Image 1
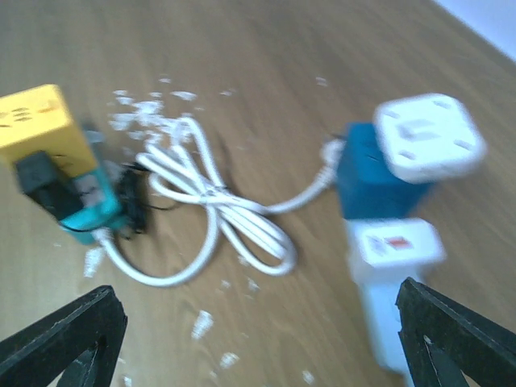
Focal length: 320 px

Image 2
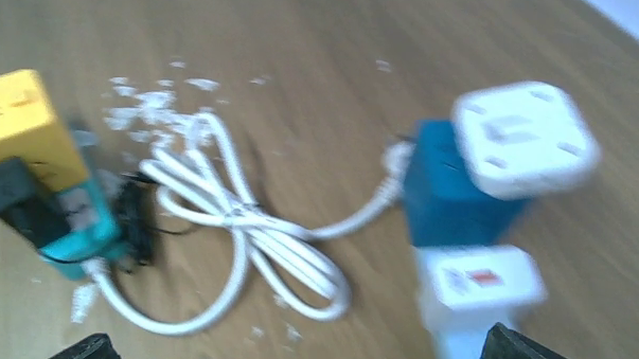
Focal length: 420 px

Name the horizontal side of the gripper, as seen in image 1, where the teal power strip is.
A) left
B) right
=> A
